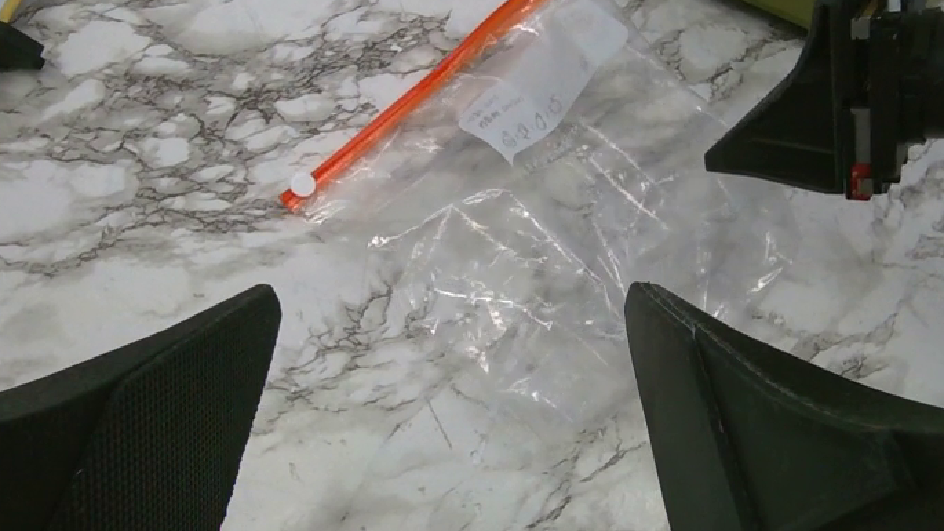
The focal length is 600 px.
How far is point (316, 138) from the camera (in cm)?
40.4
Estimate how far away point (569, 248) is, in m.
0.404
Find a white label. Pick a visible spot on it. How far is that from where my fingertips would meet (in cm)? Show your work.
Where the fingertips would meet: at (451, 295), depth ≈ 14.9 cm
White label: at (517, 111), depth ≈ 43.9 cm
Forward = object depth − fingertip depth = 43.9 − 14.9 = 29.0 cm
Right of the fingertips ≈ 3.4 cm
Down from the fingertips ≈ -9.9 cm
Distance = √(forward² + right² + down²) = √(29.0² + 3.4² + (-9.9)²) = 30.8 cm
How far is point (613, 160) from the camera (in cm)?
43.8
